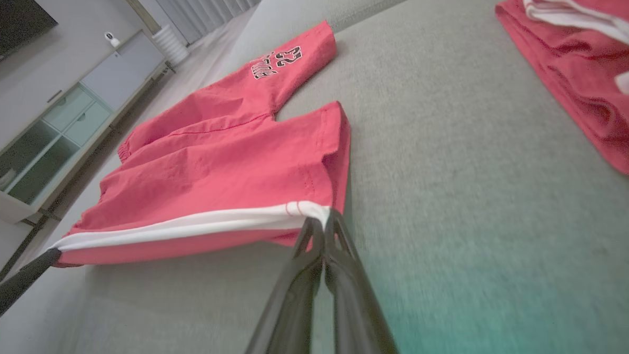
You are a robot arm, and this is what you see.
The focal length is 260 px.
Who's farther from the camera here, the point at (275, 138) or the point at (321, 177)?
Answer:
point at (275, 138)
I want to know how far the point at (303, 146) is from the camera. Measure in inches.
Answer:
7.2
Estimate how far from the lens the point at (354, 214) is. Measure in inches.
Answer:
6.0
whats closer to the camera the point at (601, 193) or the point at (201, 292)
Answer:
point at (601, 193)
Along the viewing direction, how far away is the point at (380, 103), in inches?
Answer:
7.8
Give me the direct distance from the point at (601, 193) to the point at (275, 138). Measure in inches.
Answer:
7.3
